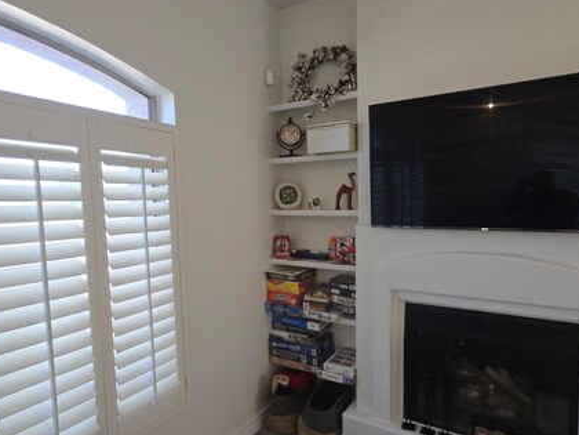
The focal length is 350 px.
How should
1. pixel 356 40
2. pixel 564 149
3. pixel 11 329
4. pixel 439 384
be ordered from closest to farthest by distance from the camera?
pixel 11 329
pixel 564 149
pixel 439 384
pixel 356 40

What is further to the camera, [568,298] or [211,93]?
[211,93]

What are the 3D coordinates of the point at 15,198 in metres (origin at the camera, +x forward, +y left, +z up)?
(1.18, 0.87, 0.06)

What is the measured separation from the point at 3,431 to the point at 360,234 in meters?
1.66

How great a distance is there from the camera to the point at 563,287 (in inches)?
56.0

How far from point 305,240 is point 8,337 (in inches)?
65.5

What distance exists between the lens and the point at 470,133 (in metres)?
1.59

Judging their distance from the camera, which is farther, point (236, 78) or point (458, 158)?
point (236, 78)

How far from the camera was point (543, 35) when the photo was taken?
1.52m

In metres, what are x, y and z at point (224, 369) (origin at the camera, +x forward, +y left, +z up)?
(2.02, 0.37, -0.89)

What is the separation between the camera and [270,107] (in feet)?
7.79

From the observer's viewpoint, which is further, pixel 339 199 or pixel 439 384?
pixel 339 199

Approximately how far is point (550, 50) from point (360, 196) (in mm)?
1076

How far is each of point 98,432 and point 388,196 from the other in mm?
1658

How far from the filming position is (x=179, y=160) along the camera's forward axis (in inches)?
69.8

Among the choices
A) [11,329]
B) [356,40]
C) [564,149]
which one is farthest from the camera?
[356,40]

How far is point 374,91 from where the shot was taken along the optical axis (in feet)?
6.34

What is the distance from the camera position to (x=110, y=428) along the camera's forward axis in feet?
4.65

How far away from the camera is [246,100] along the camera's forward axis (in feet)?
7.26

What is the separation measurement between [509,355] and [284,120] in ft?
6.43

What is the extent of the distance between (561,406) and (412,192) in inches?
48.6

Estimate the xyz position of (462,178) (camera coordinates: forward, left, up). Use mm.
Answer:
(1619, -835, 182)

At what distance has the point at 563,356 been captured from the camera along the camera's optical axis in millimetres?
1484
